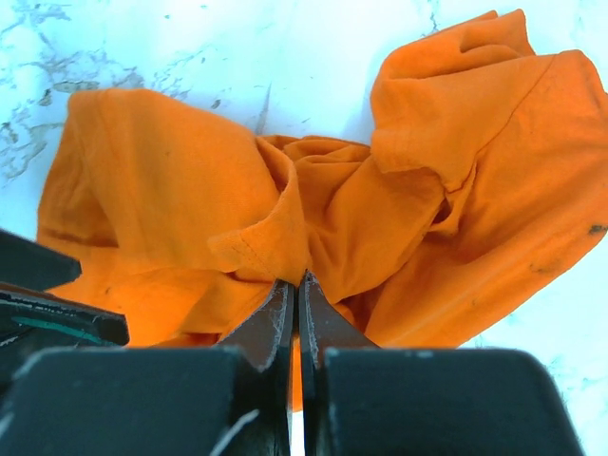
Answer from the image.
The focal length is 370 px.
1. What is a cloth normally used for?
It is normally used for wiping or drying things.
2. Distance between pixel 389,133 and pixel 84,130 please
(Unit: centimeters)
17.2 centimetres
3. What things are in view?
An orange cloth, a marbled white surface, black gripper fingers and dark objects at the left edge.
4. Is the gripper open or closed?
Closed, or nearly so.
5. What's the distance to the cloth at 170,180 from the camera position? (Unit: centimeters)
18.5 centimetres
